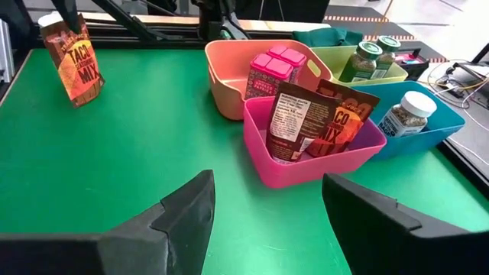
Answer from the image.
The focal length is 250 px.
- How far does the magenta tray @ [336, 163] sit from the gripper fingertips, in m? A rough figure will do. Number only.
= 0.25
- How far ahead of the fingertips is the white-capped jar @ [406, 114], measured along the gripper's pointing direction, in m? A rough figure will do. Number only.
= 0.26
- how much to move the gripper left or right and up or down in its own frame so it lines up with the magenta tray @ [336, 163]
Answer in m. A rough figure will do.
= 0.11 to the right, 0.09 down
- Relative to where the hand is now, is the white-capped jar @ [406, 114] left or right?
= right
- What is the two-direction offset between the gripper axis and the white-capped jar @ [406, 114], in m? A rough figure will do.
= 0.22 to the right, 0.04 down
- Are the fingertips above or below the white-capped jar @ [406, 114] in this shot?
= below
